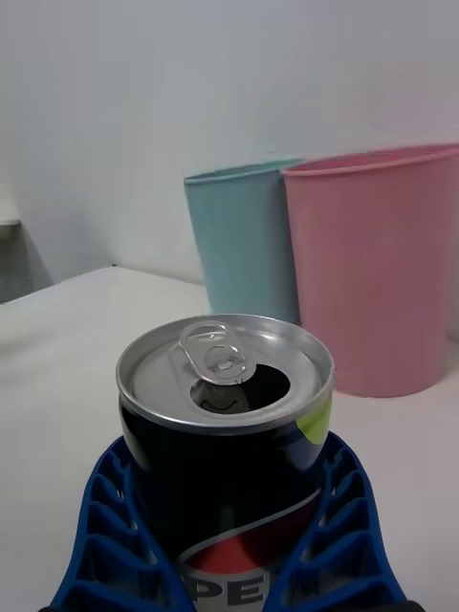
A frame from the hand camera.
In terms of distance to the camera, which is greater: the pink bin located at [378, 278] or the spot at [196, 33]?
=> spot at [196, 33]
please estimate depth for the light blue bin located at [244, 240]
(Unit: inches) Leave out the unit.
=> 17.0
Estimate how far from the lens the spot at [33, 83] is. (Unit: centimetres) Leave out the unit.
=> 97.0
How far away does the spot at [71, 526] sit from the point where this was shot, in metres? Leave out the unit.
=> 0.292
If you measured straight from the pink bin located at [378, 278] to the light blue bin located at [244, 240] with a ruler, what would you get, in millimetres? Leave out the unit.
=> 163
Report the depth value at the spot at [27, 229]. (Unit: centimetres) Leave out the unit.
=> 148.6
